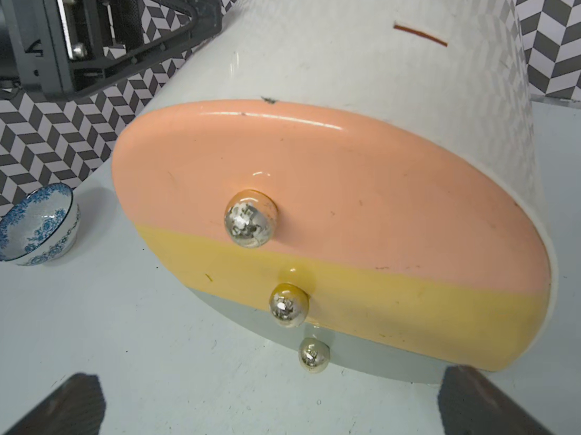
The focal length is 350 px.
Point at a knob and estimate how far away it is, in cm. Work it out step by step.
Pixel: (252, 212)
Endpoints: (226, 209), (274, 229)
Size in the image = sqrt((274 - 226)**2 + (229 - 209)**2) = 52 px
Physical size ~ 2.0 cm
Distance = focal length * physical size / size in the image = 350 * 2.0 / 52 = 13.5 cm
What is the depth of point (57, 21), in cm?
16.0
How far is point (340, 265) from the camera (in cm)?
14.0
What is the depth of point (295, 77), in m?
0.12
